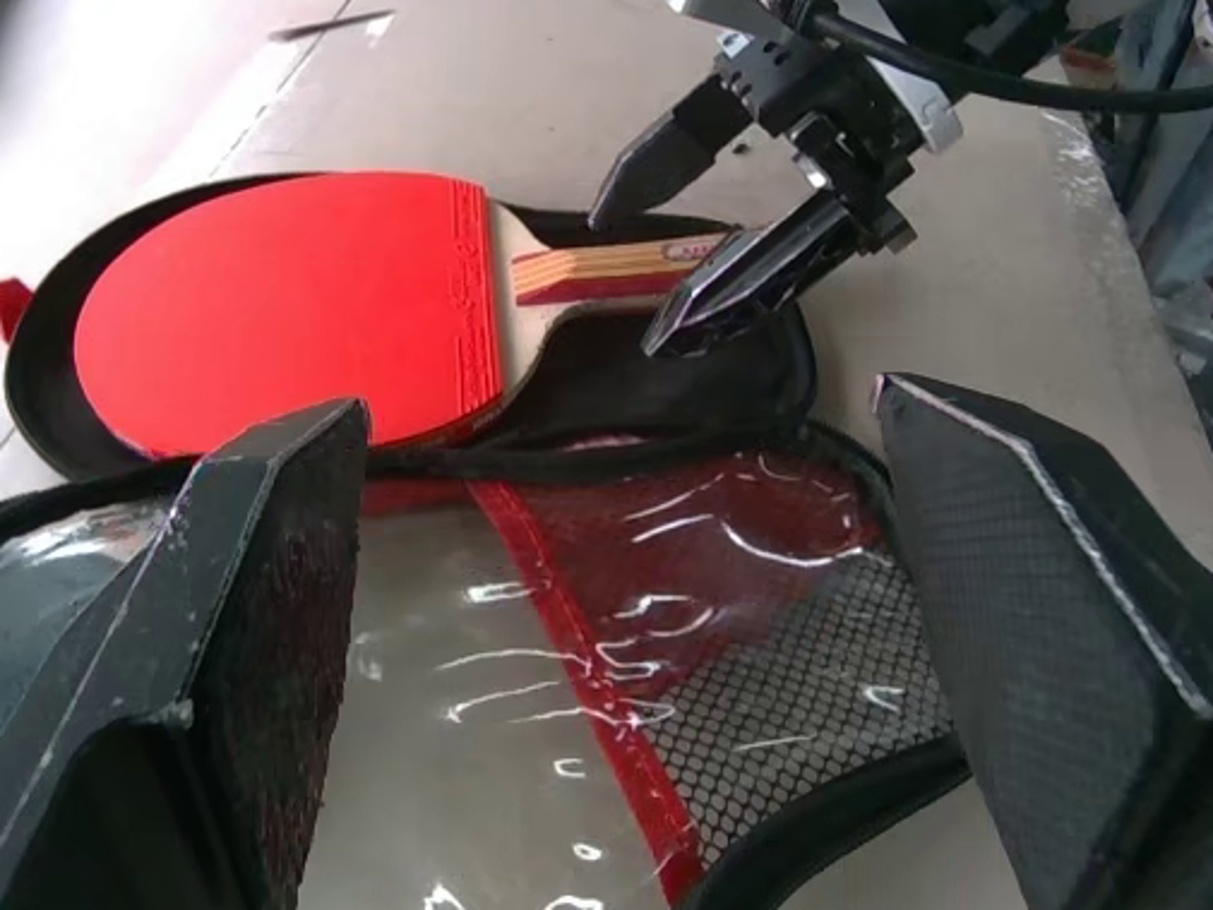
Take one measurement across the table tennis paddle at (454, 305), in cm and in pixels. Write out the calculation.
Physical size: about 19.3 cm
Edges: (78, 322), (659, 296)
Apparent size = sqrt((659 - 78)^2 + (322 - 296)^2) = 582 px
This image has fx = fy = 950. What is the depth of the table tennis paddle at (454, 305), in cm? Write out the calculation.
Depth = focal length * physical size / apparent size = 950 * 19.3 / 582 = 31.5 cm
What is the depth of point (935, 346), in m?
0.33
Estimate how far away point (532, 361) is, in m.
0.30
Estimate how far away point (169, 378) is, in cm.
29.7
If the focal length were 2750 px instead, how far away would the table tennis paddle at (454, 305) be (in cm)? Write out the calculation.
Depth = focal length * physical size / apparent size = 2750 * 19.3 / 582 = 91.2 cm
